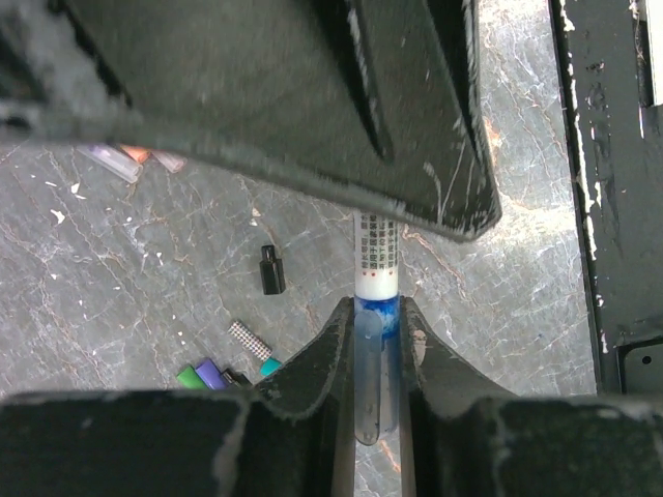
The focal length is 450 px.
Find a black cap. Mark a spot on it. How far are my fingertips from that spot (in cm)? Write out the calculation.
Where the fingertips would meet: pixel (378, 306), depth ≈ 14.9 cm
Black cap: pixel (271, 264), depth ≈ 30.4 cm
Forward = object depth - fingertip depth = 30.4 - 14.9 = 15.5 cm
Right of the fingertips ≈ -7.4 cm
Down from the fingertips ≈ -0.9 cm
Straight-line distance = √(forward² + right² + down²) = √(15.5² + (-7.4)² + (-0.9)²) = 17.2 cm
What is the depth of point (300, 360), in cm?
9.2
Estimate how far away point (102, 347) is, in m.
0.336
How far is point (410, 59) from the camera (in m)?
0.083
